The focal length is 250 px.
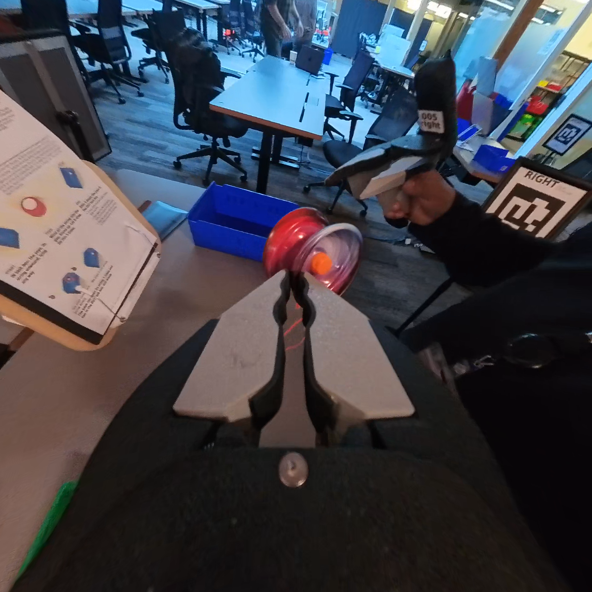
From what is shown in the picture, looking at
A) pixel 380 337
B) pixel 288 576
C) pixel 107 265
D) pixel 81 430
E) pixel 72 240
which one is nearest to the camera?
pixel 288 576

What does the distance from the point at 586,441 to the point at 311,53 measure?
408.4 centimetres

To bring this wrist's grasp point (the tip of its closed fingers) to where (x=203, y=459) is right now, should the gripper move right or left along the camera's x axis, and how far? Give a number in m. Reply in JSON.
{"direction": "left", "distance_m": 0.019}

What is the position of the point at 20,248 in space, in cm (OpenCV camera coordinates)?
(-41.2, -7.0, 37.1)

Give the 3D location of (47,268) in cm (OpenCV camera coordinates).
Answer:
(-39.9, -4.4, 40.0)

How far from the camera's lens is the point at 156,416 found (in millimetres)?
63

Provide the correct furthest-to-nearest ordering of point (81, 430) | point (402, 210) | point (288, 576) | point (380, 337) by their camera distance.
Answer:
point (81, 430), point (402, 210), point (380, 337), point (288, 576)

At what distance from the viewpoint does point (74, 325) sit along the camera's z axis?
1.383 feet

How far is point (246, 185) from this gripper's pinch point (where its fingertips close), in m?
2.60

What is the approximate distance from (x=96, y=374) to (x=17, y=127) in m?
0.44

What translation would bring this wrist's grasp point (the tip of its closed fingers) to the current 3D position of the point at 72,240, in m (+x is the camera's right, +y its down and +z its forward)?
(-0.398, -0.085, 0.290)

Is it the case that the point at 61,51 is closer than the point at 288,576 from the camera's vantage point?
No

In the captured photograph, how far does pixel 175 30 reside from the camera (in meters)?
1.74

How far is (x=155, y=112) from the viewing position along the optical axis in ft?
10.06

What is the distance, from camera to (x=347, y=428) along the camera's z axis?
0.07m

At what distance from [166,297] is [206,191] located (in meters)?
0.35

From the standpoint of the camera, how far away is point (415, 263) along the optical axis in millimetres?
2265

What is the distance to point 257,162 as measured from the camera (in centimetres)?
283.5

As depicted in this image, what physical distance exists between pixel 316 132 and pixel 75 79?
131.7cm

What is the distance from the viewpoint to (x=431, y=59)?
0.962ft

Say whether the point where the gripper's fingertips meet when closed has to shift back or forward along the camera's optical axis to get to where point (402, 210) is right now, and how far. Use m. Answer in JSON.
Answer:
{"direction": "forward", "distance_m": 0.214}

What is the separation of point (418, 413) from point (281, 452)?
0.120 ft

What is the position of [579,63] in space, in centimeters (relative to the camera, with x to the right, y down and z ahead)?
(443.4, -363.8, 388.5)

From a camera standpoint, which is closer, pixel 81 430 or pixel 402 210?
pixel 402 210

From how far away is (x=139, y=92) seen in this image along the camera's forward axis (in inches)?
131.35

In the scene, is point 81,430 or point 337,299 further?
point 81,430

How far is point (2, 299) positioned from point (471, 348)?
62.9 centimetres
